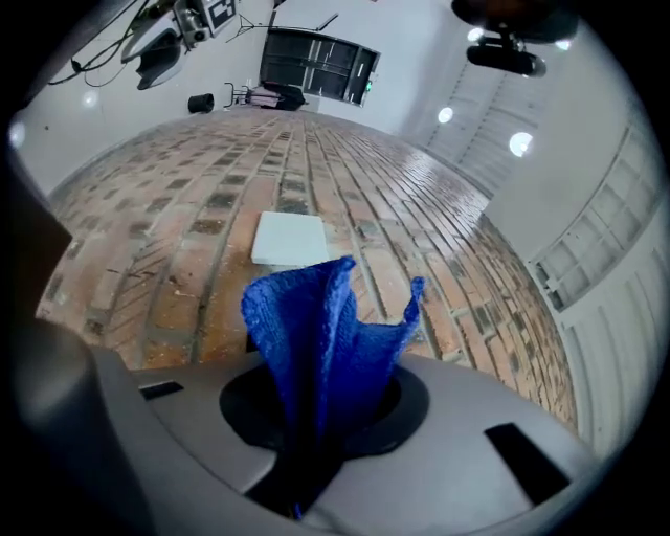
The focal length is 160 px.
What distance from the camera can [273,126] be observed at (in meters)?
0.702

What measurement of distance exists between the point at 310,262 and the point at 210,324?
120mm

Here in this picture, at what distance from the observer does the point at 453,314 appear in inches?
7.91

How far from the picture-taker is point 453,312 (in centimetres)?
20.4

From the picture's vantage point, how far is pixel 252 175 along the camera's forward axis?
0.954 ft

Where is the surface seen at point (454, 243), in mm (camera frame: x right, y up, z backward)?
(303, 54, -342)

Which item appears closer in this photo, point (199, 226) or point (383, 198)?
point (199, 226)

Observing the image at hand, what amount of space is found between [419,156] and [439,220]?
169.8 centimetres

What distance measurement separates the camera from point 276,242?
0.609 ft

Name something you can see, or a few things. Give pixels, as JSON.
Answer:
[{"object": "blue cloth", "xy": [319, 326]}]

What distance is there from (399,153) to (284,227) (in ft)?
4.484

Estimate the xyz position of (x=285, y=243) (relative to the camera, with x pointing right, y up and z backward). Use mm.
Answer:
(-61, 26, -188)

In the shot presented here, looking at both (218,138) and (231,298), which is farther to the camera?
(218,138)

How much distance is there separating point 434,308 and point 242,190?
1.226ft

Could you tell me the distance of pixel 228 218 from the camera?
7.86 inches

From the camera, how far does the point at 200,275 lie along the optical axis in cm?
14.0

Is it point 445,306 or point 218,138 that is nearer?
point 445,306

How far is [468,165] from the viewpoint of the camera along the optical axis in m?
2.804
